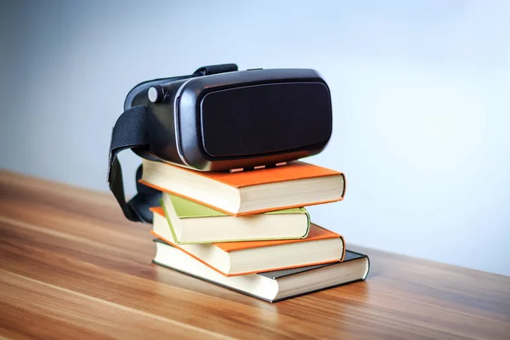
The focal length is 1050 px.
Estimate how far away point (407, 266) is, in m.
1.244
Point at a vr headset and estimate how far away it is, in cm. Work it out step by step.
Location: (220, 123)
Edges: (110, 149), (329, 99)
Apparent size = √((329 − 110)² + (149 − 99)²) = 225 px
Physical size ≈ 23.9 cm
Distance from the camera = focal length × physical size ÷ apparent size = 1050 × 23.9 ÷ 225 = 111.5 cm
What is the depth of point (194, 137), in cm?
108.3
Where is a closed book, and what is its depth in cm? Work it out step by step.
Location: (270, 279)
Edges: (153, 260), (364, 279)
Apparent size = √((364 − 153)² + (279 − 260)²) = 212 px
Physical size ≈ 22.6 cm
Distance from the camera = focal length × physical size ÷ apparent size = 1050 × 22.6 ÷ 212 = 111.9 cm
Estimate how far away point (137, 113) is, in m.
1.149
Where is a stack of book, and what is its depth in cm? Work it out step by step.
Location: (251, 228)
Edges: (152, 207), (366, 257)
Apparent size = √((366 − 152)² + (257 − 207)²) = 220 px
Physical size ≈ 23.2 cm
Distance from the camera = focal length × physical size ÷ apparent size = 1050 × 23.2 ÷ 220 = 110.7 cm
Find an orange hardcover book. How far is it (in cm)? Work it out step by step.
Location: (249, 186)
Edges: (140, 181), (344, 189)
Apparent size = √((344 − 140)² + (189 − 181)²) = 204 px
Physical size ≈ 21.7 cm
Distance from the camera = focal length × physical size ÷ apparent size = 1050 × 21.7 ÷ 204 = 111.7 cm
